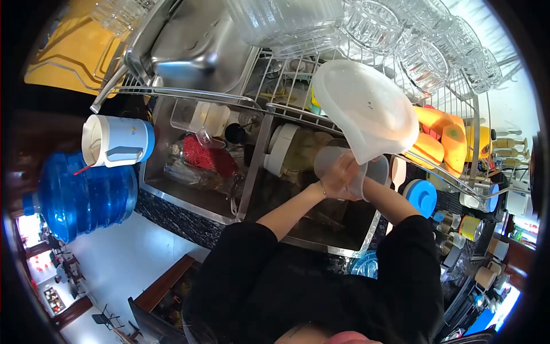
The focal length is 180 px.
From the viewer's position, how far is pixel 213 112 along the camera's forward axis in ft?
2.037

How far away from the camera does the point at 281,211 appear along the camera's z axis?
15.81 inches

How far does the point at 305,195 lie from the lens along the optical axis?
42.7 centimetres

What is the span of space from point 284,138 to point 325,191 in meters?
0.220

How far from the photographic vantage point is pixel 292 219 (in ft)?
1.327

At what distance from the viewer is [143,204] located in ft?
1.681

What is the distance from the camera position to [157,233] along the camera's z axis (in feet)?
5.161

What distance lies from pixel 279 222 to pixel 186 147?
44.7cm

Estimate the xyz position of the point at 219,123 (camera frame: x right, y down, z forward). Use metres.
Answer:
(-0.206, -0.194, 0.604)

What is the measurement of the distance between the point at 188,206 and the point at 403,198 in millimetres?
584

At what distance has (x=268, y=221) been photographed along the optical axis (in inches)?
15.44

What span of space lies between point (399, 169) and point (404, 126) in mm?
377

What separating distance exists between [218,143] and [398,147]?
546 millimetres

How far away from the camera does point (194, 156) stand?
61.3 centimetres

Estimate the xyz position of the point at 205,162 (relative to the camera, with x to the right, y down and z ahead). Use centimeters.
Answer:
(-25.8, -4.9, 60.6)

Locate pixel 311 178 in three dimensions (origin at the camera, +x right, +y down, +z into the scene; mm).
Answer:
(148, 11, 719)

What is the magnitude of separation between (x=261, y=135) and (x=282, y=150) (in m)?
0.091

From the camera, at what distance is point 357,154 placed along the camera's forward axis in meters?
0.133
